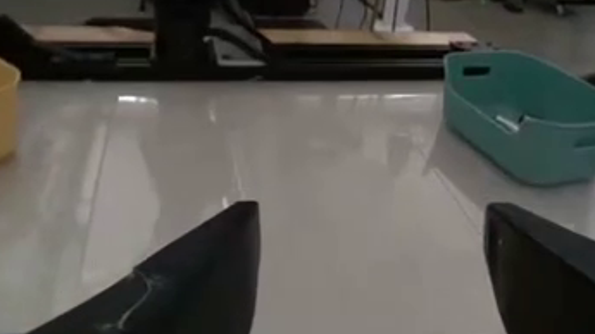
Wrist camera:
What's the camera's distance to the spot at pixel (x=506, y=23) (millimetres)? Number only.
3647

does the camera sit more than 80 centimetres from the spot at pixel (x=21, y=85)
no

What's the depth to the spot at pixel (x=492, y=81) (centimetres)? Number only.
53.5

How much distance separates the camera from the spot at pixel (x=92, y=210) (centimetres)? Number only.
36.9

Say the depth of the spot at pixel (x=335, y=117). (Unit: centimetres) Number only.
51.3

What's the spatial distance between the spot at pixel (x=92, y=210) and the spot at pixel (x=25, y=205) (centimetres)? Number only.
4.4

